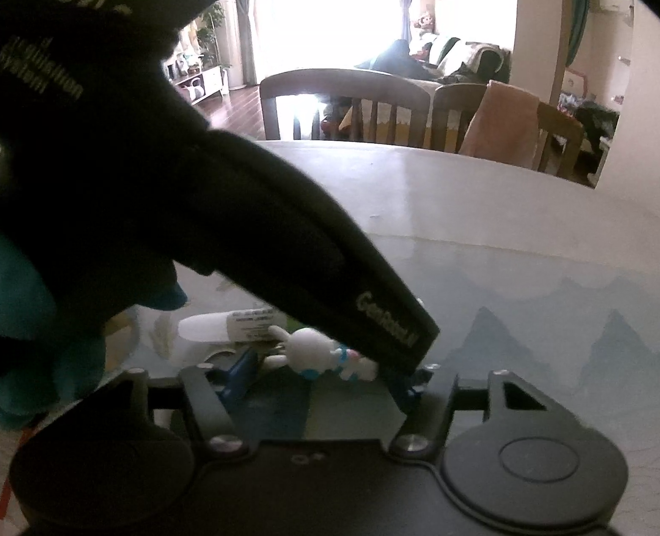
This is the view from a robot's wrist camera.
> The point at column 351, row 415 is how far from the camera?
That's 14.8 centimetres.
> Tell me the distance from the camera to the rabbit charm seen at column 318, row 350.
15.3 centimetres from the camera.
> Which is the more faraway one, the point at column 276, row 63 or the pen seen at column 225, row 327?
That's the point at column 276, row 63.
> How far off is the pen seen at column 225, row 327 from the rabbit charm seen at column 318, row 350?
It's about 5.8 centimetres.
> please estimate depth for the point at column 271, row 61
It's about 396.8 centimetres away.
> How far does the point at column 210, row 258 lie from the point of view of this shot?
8.1 centimetres from the camera.
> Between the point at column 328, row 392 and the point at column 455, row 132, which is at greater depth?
The point at column 455, row 132 is farther.
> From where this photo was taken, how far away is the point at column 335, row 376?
The depth is 16.4 centimetres.
